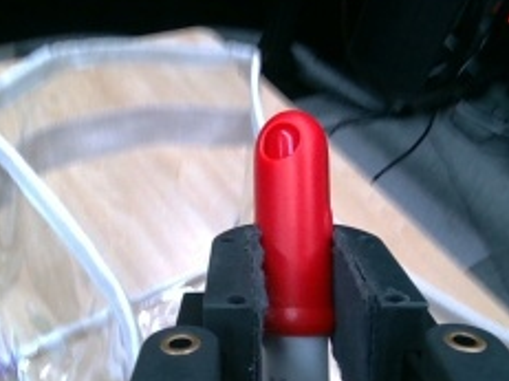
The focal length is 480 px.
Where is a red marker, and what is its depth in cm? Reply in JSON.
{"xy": [289, 166], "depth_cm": 10.5}
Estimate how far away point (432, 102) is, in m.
1.761
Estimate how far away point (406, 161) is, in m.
1.619
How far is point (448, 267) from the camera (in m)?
0.450
